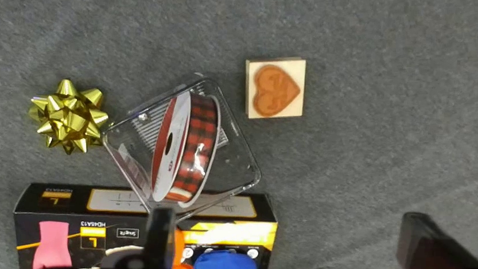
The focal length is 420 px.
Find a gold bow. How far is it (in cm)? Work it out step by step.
Location: (66, 112)
Edge pixels: (38, 133), (101, 102)
Apparent span = √((101 - 38)² + (133 - 102)²) = 70 px
Real span ≈ 6.1 cm
Depth = focal length × real span / apparent span = 420 × 6.1 / 70 = 36.6 cm
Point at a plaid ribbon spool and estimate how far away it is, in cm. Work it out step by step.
Location: (189, 129)
Edge pixels: (172, 200), (198, 94)
Apparent span = √((198 - 172)² + (200 - 94)²) = 109 px
Real span ≈ 8.5 cm
Depth = focal length × real span / apparent span = 420 × 8.5 / 109 = 32.8 cm
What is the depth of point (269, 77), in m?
0.369
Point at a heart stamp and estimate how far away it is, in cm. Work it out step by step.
Location: (278, 89)
Edge pixels: (254, 107), (287, 73)
Apparent span = √((287 - 254)² + (107 - 73)²) = 47 px
Real span ≈ 4.1 cm
Depth = focal length × real span / apparent span = 420 × 4.1 / 47 = 36.6 cm
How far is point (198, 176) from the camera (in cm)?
31.6
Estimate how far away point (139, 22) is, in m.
0.361
